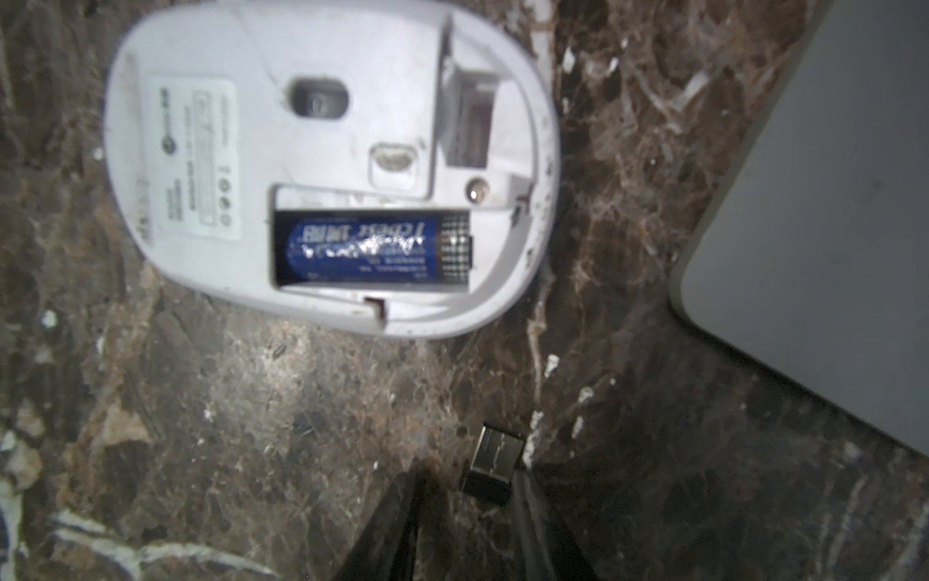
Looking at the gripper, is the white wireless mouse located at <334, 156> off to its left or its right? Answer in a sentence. The lateral correction needed for the white wireless mouse located at <334, 156> is to the left.
